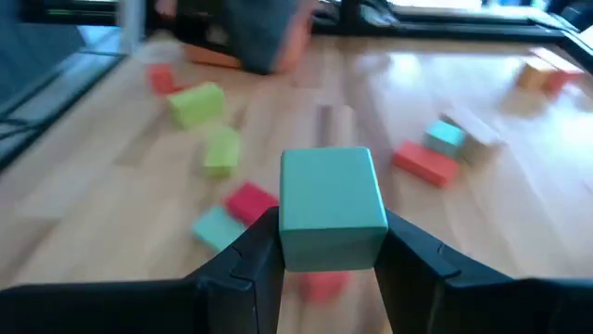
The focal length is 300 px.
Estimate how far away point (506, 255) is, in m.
0.25
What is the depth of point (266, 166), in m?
0.32
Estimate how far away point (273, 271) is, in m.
0.08
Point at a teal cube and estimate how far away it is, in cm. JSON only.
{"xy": [333, 200], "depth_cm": 8.5}
